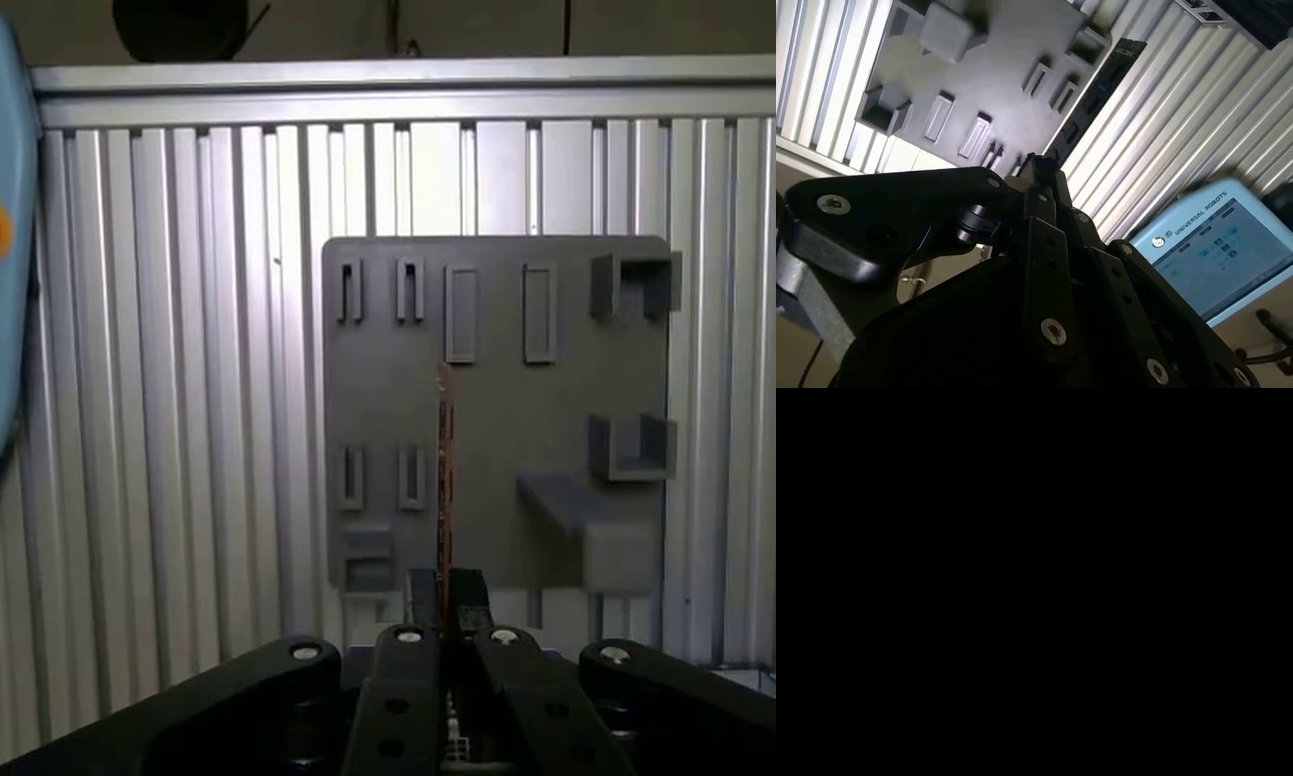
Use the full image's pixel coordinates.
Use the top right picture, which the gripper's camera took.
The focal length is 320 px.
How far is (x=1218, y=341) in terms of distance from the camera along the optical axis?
8.5 cm

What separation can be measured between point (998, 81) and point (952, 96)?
5.4 centimetres

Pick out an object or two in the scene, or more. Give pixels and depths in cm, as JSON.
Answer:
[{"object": "tray", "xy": [994, 65], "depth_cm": 34.1}, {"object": "teach pendant", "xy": [1207, 252], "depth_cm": 44.2}, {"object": "slatted aluminium table", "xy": [1163, 113], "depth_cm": 37.6}]

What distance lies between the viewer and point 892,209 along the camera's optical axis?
3.06 inches

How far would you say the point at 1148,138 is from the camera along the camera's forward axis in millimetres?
391

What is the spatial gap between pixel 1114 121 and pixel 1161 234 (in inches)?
6.47

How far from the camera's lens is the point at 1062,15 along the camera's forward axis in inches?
12.66

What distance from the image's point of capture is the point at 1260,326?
1.77m

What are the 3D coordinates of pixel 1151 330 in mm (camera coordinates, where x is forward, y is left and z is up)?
(73, -27, -32)

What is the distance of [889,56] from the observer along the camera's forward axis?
33.5cm

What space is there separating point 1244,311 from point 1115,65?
205.4 cm

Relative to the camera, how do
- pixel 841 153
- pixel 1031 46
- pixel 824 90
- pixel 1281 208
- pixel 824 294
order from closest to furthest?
pixel 824 294 < pixel 1031 46 < pixel 824 90 < pixel 841 153 < pixel 1281 208

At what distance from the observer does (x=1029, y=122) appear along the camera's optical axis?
372 millimetres

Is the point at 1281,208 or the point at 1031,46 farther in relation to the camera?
the point at 1281,208

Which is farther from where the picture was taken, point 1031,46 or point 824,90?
point 824,90

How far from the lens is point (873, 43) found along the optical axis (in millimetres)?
334

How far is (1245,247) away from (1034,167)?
42.3cm

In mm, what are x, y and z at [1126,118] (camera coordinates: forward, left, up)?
(380, -111, 88)
